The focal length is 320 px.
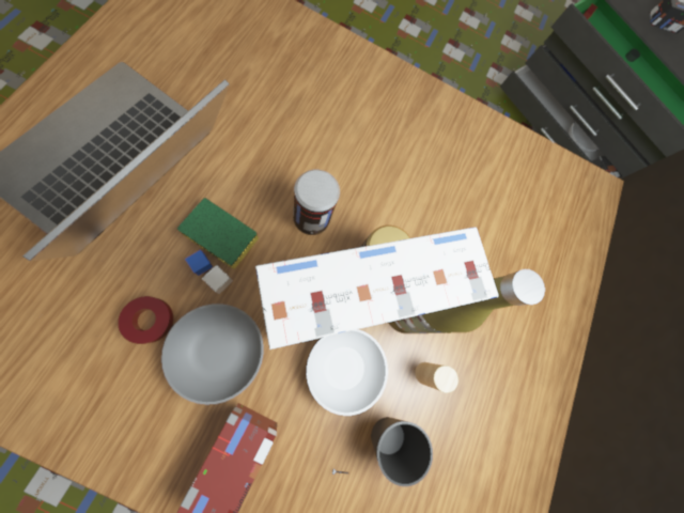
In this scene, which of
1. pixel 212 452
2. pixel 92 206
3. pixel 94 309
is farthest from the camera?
pixel 94 309

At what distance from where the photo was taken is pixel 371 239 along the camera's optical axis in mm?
469

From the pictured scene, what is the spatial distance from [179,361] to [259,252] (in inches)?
8.03

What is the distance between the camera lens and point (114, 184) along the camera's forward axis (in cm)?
36.2

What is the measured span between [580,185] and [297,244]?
0.629 m

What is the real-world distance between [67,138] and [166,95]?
173 mm

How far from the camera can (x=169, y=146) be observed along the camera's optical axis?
423 mm

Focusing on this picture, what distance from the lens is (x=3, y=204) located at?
0.500 meters

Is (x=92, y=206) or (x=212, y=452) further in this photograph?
(x=212, y=452)

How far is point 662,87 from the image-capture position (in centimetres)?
131.8

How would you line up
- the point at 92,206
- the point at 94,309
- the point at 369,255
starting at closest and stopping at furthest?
the point at 369,255 → the point at 92,206 → the point at 94,309

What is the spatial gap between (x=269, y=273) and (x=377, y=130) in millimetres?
509

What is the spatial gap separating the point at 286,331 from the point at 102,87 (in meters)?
0.618

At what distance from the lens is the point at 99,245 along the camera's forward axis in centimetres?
50.9

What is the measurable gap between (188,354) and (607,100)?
5.774 ft

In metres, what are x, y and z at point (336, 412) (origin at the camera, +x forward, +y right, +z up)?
(0.470, -0.009, -0.228)

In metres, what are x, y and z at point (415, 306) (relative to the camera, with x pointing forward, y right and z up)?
(0.242, 0.055, -0.038)

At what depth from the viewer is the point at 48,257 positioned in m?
0.375

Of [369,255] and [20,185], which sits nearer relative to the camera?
[369,255]

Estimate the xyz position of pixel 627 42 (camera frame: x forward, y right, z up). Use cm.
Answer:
(135.1, 120.6, 90.4)

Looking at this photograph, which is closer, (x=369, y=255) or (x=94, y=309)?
(x=369, y=255)

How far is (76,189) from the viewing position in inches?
20.12

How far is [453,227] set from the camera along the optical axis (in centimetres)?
62.2
